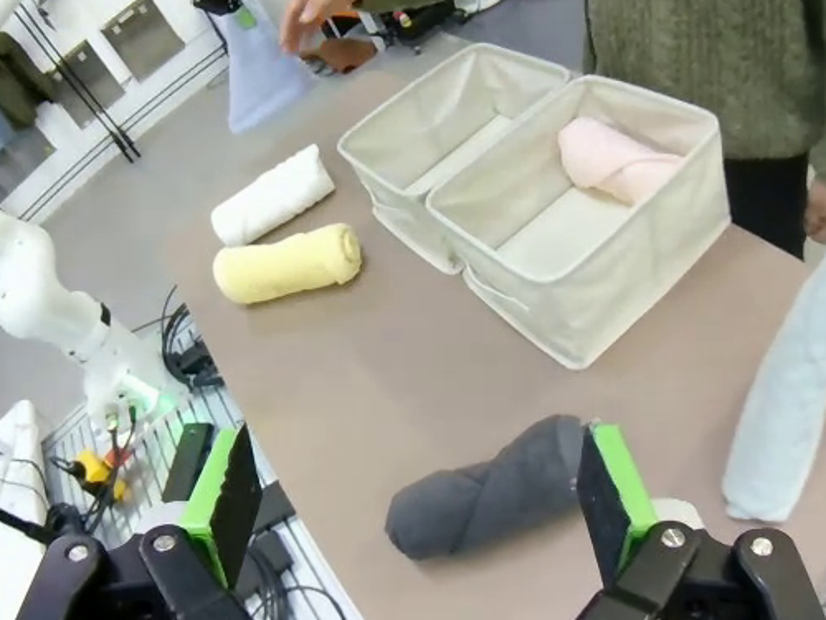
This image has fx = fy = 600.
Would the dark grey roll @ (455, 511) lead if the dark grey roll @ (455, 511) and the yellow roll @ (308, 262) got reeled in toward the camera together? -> yes
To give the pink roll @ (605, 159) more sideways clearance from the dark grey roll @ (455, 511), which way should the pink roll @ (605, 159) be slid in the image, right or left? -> right
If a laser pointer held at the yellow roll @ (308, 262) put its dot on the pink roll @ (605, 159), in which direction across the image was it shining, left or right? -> right
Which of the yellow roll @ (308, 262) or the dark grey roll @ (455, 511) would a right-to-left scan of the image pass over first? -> the dark grey roll
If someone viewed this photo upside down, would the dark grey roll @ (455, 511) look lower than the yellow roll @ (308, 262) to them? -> no
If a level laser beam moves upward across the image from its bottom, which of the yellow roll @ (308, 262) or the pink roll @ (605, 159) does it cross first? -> the yellow roll
